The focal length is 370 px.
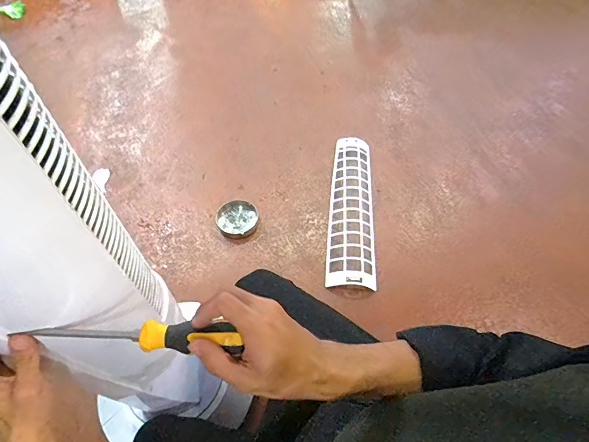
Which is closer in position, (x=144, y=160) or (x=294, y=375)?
(x=294, y=375)

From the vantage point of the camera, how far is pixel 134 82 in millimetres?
1458

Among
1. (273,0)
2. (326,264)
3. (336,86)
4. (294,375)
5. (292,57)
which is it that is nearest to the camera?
(294,375)

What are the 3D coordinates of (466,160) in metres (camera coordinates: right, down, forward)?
(0.561, -0.198, 1.204)

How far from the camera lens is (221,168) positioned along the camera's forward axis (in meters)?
1.214

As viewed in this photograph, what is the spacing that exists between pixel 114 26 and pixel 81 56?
0.306 meters

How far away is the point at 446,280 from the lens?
38.73 inches

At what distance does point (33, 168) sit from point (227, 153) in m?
1.041

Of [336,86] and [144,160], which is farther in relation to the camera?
[336,86]

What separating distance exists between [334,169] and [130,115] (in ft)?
2.563

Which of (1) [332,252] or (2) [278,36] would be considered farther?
(2) [278,36]

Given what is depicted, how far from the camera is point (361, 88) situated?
144.6 cm

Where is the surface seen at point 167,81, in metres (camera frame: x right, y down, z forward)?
(-0.498, -0.547, 1.434)

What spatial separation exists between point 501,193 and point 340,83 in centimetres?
71.6

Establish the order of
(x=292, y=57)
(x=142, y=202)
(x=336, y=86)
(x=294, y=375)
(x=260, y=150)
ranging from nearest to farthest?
(x=294, y=375)
(x=142, y=202)
(x=260, y=150)
(x=336, y=86)
(x=292, y=57)

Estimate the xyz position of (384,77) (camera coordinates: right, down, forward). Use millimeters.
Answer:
(378, -603, 1545)

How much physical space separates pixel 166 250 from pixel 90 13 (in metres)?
1.458

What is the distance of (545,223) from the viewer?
3.836ft

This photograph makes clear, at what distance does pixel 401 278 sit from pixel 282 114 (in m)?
0.798

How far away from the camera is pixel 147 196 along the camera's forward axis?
113.7cm

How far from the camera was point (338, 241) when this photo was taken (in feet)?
3.350

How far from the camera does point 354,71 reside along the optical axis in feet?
5.014

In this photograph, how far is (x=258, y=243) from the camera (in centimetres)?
102.5
